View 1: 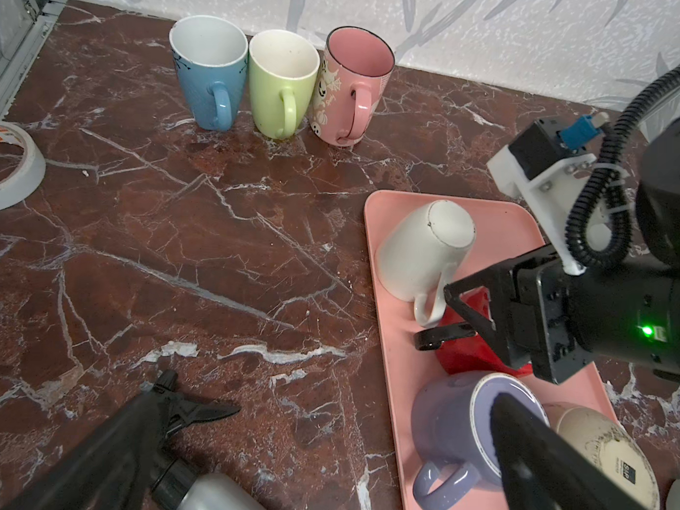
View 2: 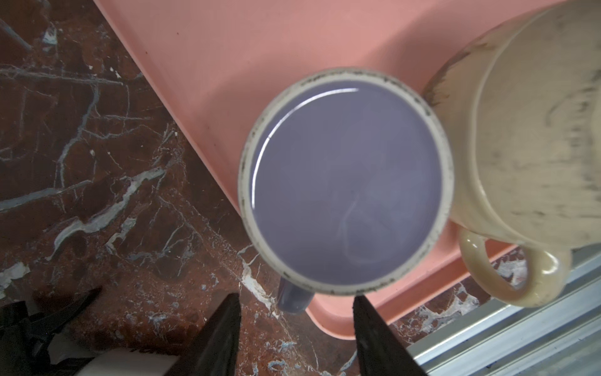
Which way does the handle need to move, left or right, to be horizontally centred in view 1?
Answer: right
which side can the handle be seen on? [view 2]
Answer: right
